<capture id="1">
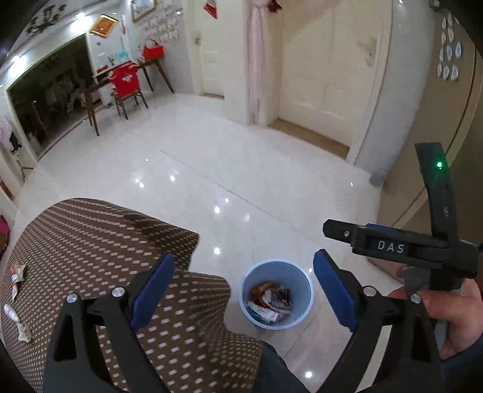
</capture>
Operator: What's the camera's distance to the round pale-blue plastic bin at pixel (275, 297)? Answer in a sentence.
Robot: The camera sees the round pale-blue plastic bin at pixel (275, 297) at a depth of 0.71 m.
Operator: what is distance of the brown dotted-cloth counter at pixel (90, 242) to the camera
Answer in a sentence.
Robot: Along the camera's viewing axis, the brown dotted-cloth counter at pixel (90, 242) is 0.17 m out.
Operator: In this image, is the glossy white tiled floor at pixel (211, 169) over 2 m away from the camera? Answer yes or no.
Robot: no
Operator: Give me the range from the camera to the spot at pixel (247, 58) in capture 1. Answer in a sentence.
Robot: The spot at pixel (247, 58) in capture 1 lies at roughly 1.18 m from the camera.
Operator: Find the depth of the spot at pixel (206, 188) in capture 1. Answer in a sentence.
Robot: The camera is separated from the spot at pixel (206, 188) in capture 1 by 1.19 m.
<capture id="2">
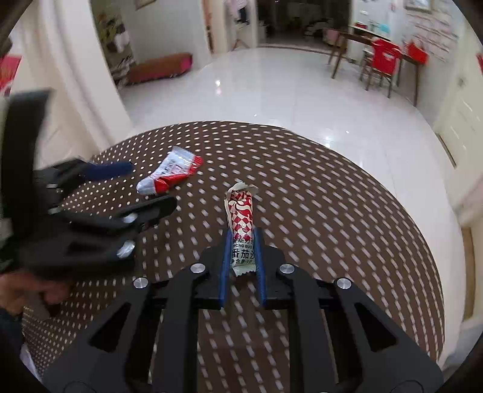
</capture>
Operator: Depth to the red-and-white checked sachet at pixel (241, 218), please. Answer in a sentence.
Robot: The depth of the red-and-white checked sachet at pixel (241, 218) is 0.13 m.
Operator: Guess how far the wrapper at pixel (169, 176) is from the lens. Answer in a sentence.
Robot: The camera is separated from the wrapper at pixel (169, 176) by 0.18 m.
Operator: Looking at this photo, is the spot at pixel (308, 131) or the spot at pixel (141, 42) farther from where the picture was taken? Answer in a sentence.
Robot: Comparing the spot at pixel (308, 131) with the spot at pixel (141, 42), the object at greater depth is the spot at pixel (141, 42).
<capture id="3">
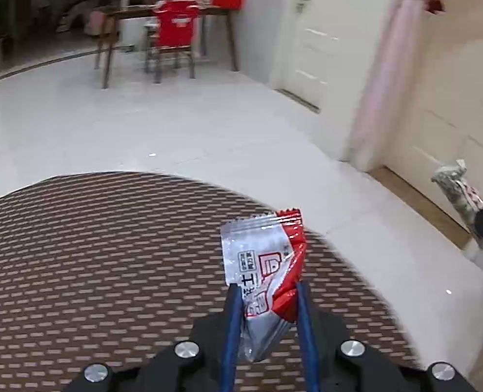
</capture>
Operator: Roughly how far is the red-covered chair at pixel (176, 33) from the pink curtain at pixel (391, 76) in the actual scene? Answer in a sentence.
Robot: As the crow flies, the red-covered chair at pixel (176, 33) to the pink curtain at pixel (391, 76) is 1.94 m.
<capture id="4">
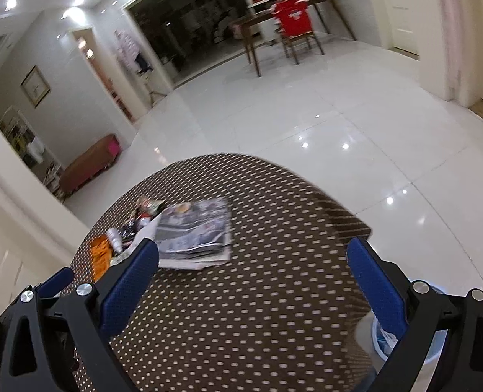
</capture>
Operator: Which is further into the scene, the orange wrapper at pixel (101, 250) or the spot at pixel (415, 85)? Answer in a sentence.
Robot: Given the orange wrapper at pixel (101, 250) and the spot at pixel (415, 85), the farther one from the lens is the spot at pixel (415, 85).
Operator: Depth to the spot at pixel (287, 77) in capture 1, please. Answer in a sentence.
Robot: The spot at pixel (287, 77) in capture 1 sits 1.40 m from the camera.
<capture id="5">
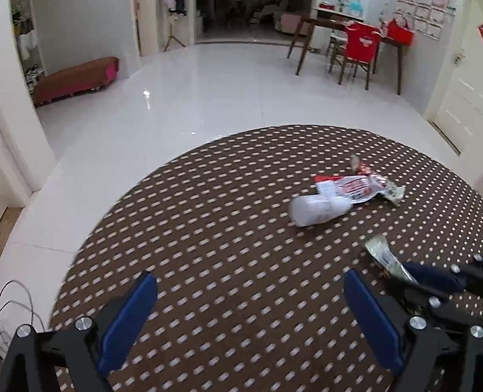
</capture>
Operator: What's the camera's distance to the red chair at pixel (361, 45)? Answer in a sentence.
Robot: The estimated depth of the red chair at pixel (361, 45) from the camera is 2.04 m.
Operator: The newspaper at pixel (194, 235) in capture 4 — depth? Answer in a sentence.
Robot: The camera sees the newspaper at pixel (194, 235) in capture 4 at a depth of 0.30 m.
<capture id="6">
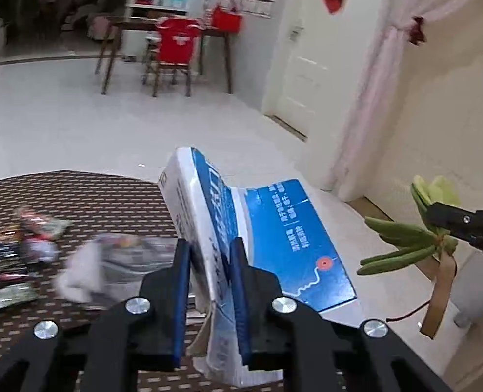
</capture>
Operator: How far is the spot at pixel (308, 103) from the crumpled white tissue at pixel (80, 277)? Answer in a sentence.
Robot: distance from the spot at pixel (308, 103) to the crumpled white tissue at pixel (80, 277) is roughly 2.64 m
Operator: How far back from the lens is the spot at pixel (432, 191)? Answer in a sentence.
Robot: In camera coordinates, the spot at pixel (432, 191) has a depth of 0.22 m.
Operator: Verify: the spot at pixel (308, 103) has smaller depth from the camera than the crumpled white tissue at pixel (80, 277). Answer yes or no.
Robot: no
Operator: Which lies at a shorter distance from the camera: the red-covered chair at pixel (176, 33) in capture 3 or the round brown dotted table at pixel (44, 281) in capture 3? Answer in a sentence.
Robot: Of the red-covered chair at pixel (176, 33) in capture 3 and the round brown dotted table at pixel (44, 281) in capture 3, the one in front from the camera's view is the round brown dotted table.
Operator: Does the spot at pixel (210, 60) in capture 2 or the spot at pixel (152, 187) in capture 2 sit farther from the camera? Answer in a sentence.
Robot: Between the spot at pixel (210, 60) in capture 2 and the spot at pixel (152, 187) in capture 2, the more distant from the lens is the spot at pixel (210, 60) in capture 2.
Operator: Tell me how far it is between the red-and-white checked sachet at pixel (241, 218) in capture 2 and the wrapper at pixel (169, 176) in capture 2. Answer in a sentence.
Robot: The real-world distance between the red-and-white checked sachet at pixel (241, 218) in capture 2 and the wrapper at pixel (169, 176) in capture 2 is approximately 0.09 m.
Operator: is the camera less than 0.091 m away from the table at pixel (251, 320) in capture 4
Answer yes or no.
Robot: no
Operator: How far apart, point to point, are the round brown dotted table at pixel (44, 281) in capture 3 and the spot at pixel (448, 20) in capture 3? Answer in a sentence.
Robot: The actual distance between the round brown dotted table at pixel (44, 281) in capture 3 and the spot at pixel (448, 20) in capture 3 is close to 2.00 m.
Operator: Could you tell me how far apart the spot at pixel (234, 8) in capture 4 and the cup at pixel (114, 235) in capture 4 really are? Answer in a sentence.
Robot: The cup at pixel (114, 235) in capture 4 lies at a distance from the spot at pixel (234, 8) in capture 4 of about 5.32 m.
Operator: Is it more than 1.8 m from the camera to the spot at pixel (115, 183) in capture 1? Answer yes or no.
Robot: no
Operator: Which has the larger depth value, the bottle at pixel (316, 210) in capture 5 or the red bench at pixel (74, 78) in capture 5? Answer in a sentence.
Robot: Of the bottle at pixel (316, 210) in capture 5 and the red bench at pixel (74, 78) in capture 5, the one sitting further away is the red bench.
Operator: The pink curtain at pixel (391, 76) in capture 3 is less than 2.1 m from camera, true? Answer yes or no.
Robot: yes
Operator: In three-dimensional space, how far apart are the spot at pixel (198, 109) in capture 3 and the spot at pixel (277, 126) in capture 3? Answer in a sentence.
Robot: The spot at pixel (198, 109) in capture 3 and the spot at pixel (277, 126) in capture 3 are 0.63 m apart.
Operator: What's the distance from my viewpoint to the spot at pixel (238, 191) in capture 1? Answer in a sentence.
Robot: The distance from the camera to the spot at pixel (238, 191) in capture 1 is 1.17 m.
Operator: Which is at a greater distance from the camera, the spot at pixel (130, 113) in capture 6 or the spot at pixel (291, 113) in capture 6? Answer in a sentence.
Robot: Between the spot at pixel (130, 113) in capture 6 and the spot at pixel (291, 113) in capture 6, the greater distance from the camera belongs to the spot at pixel (291, 113) in capture 6.
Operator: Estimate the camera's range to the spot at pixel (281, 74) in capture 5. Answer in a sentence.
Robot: From where the picture was taken, the spot at pixel (281, 74) in capture 5 is about 2.51 m away.
